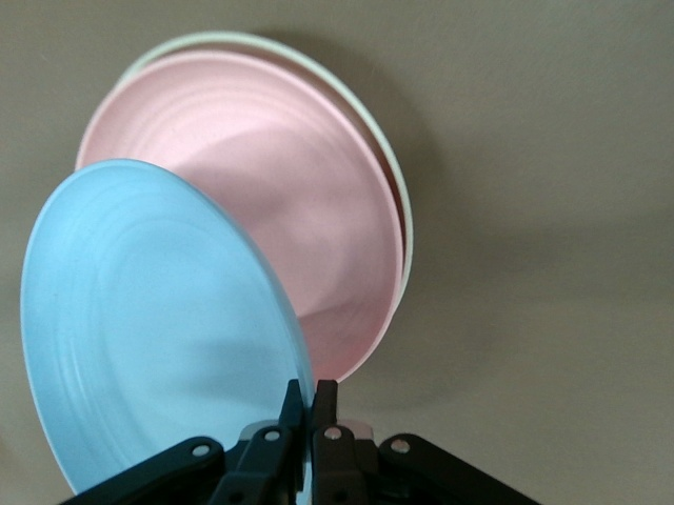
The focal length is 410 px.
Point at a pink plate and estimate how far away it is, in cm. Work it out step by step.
Location: (317, 230)
Edges: (135, 74), (396, 303)
Apparent span = √((396 - 135)² + (303 - 74)²) = 347 px
Real span ≈ 17.4 cm
Distance from the camera = focal length · real span / apparent span = 410 · 17.4 / 347 = 20.6 cm
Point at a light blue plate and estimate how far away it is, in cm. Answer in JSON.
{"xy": [162, 337], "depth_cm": 21.1}
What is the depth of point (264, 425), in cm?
12.9
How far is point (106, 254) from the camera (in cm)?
20.8
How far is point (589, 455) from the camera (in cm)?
24.3
